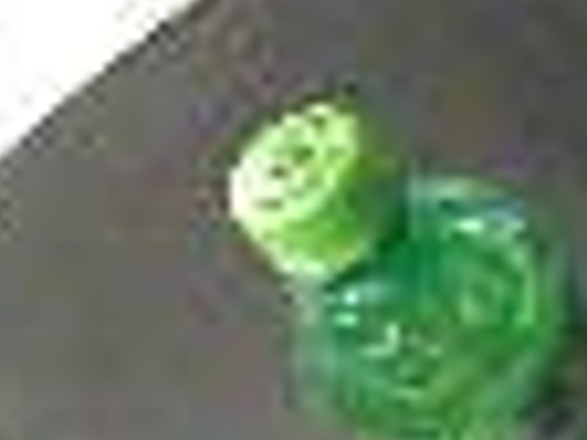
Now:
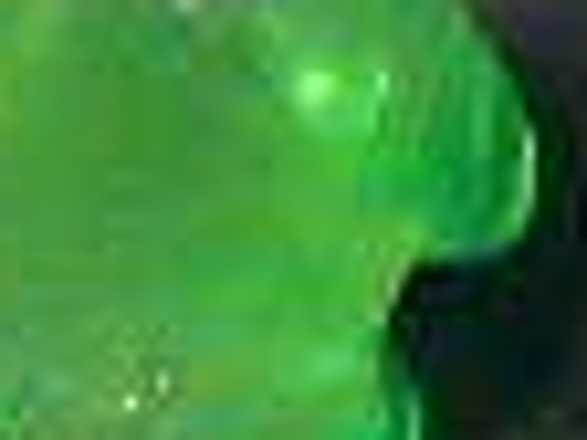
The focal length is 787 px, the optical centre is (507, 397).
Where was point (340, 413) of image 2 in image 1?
out of view
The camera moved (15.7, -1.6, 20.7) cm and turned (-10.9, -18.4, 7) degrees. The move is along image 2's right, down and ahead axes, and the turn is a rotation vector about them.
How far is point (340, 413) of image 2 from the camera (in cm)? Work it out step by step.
Same point in image 1: out of view, so can't triangulate
Depth by eye: about 6.6 cm
